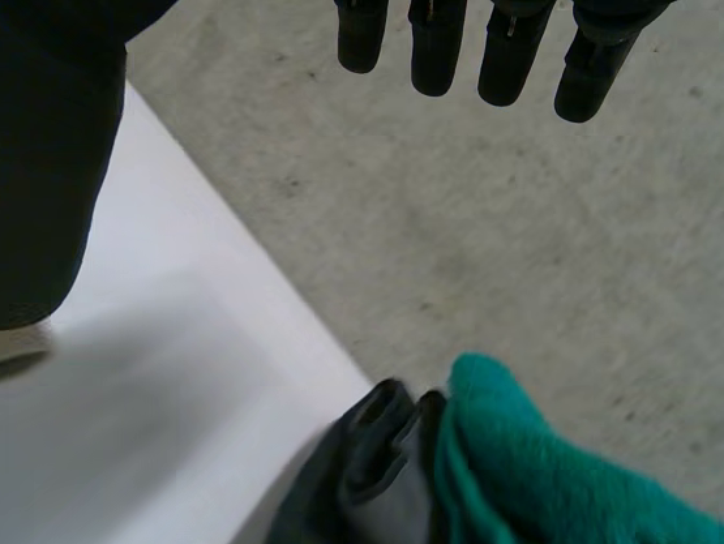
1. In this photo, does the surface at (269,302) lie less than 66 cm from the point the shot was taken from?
yep
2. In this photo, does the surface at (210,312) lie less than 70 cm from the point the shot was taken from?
yep
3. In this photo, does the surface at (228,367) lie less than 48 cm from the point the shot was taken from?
yep
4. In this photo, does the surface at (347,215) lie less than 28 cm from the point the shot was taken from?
nope
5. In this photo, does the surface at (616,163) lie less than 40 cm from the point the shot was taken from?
nope
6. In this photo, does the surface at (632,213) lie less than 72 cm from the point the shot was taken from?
yep
